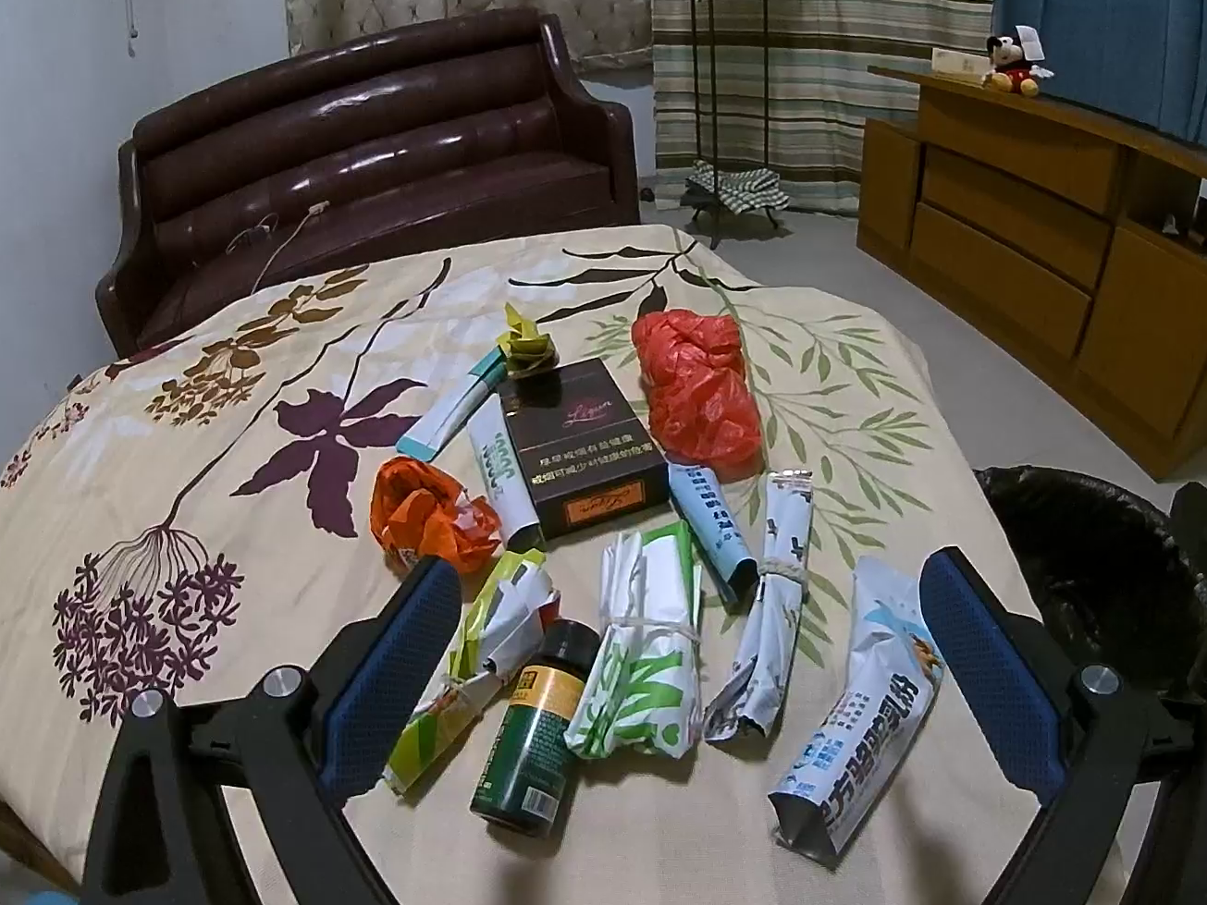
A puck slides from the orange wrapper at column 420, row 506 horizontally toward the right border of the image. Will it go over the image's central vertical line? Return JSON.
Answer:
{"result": "yes"}
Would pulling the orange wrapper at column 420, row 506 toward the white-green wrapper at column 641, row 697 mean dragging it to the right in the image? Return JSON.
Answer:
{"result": "yes"}
